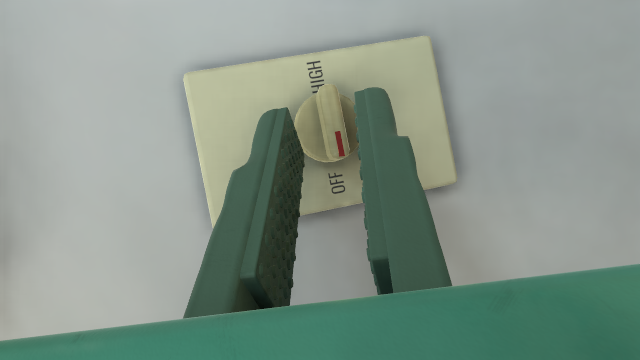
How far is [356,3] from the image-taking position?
17.5cm

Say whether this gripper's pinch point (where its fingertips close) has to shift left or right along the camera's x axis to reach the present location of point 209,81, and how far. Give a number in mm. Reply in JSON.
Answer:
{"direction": "left", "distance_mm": 51}

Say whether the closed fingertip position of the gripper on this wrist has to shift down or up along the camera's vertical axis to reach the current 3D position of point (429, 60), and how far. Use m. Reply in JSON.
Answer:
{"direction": "up", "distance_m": 0.027}

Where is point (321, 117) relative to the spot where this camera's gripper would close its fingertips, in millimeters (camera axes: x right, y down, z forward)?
(-3, 4, 5)

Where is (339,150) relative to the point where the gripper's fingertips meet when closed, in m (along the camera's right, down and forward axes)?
(0.004, 0.017, -0.001)

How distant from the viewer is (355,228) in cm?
17.4

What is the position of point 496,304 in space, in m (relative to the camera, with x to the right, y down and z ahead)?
(0.021, 0.015, 0.044)

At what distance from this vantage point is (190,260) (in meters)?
0.165

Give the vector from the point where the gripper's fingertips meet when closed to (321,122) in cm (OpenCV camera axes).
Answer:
(-0.3, 0.5, 0.8)

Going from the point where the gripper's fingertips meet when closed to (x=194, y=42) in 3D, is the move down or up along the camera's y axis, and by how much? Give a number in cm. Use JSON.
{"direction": "up", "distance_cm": 3.3}

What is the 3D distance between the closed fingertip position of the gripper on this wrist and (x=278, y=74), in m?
0.035

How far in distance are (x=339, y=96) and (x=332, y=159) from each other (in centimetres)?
2.8

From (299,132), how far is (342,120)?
21 mm

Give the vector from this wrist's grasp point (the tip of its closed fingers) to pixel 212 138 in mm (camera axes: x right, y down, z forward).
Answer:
(-50, 11, 17)

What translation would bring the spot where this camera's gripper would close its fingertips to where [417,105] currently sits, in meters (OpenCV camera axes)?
(0.042, -0.006, 0.029)

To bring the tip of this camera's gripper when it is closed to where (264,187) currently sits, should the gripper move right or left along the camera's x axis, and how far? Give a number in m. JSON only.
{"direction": "left", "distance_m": 0.017}

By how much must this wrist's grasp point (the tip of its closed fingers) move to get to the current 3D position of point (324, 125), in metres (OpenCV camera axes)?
(-0.001, 0.007, 0.002)

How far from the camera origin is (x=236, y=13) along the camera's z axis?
6.64 inches

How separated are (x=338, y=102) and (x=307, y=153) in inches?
1.05

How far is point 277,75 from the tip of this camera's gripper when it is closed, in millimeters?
35
